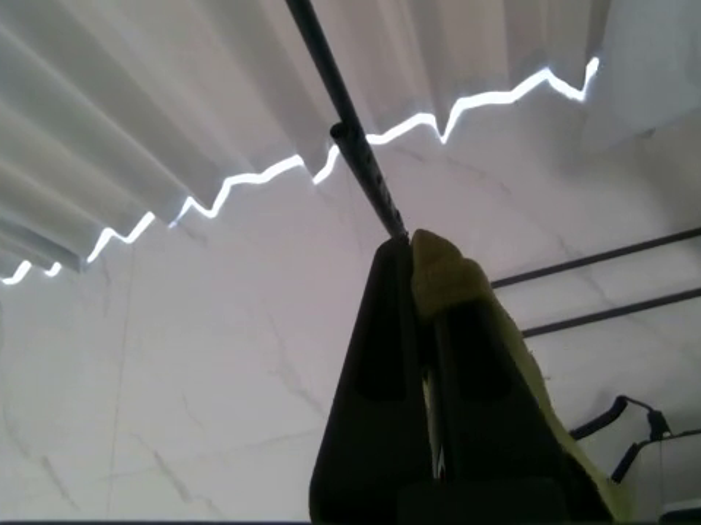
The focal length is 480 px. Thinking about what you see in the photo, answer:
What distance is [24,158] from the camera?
1323 millimetres

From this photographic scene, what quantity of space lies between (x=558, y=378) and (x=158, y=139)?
123.0 cm

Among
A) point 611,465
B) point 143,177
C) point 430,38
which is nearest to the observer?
point 611,465

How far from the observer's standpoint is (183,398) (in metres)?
1.35

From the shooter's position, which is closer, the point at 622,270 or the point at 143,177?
the point at 622,270

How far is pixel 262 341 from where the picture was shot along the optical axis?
4.399ft

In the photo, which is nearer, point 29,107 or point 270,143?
point 29,107

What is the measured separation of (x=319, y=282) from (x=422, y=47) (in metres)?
0.68

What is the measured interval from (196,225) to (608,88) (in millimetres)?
1291

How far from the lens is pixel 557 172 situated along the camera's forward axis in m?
1.26

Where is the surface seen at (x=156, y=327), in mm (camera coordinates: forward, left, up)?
(1487, 601, -203)

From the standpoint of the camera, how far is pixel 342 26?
116.2 cm

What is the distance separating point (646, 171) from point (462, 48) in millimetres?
582

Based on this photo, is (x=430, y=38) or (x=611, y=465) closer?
(x=611, y=465)

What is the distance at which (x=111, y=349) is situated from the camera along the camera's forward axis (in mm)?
1509

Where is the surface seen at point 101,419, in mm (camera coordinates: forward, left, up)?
(1411, 735, -464)

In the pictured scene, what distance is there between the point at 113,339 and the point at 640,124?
60.13 inches

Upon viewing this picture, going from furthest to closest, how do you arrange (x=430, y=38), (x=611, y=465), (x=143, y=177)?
(x=143, y=177) > (x=430, y=38) > (x=611, y=465)

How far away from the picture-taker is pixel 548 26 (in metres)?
1.24

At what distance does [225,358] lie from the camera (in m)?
1.36

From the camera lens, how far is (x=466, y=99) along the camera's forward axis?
1.42 meters

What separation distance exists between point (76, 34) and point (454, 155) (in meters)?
1.00

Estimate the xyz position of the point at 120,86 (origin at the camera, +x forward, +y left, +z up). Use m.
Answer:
(1.221, 0.586, 0.449)
